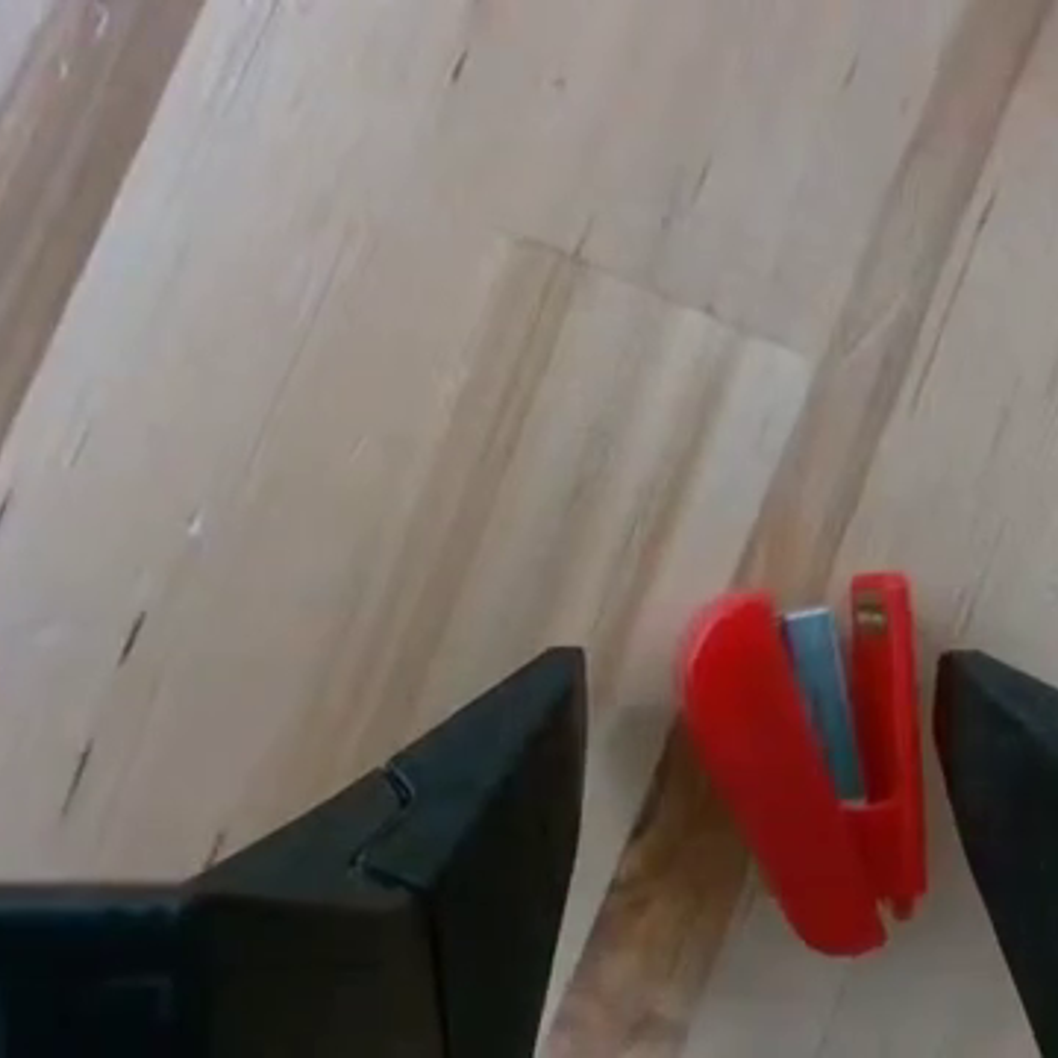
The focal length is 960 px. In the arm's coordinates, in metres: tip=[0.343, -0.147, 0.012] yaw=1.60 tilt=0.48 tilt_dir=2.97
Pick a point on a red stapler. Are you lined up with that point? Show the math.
Red stapler: at (803, 730)
Where the gripper would land: (759, 704)
Gap right in the picture ~ 0.004 m
Gap up in the picture ~ -0.002 m
Picture right, in the arm's axes = (cos(yaw), sin(yaw)) = (cos(1.60), sin(1.60)) = (-0.029, 1.000)
Picture up, in the arm's axes = (-sin(yaw), cos(yaw)) = (-1.000, -0.029)
Move = gap right * picture right + gap up * picture up = 0.004 * (-0.029, 1.000) + (-0.002) * (-1.000, -0.029) = (0.002, 0.004) m
New position = tip + move = (0.343, -0.147) + (0.002, 0.004) = (0.345, -0.143) m
Distance to move = sqrt(0.002**2 + 0.004**2) = 0.004 m
Lined up (within 0.02 m)? 0.004 < 0.02, so yes
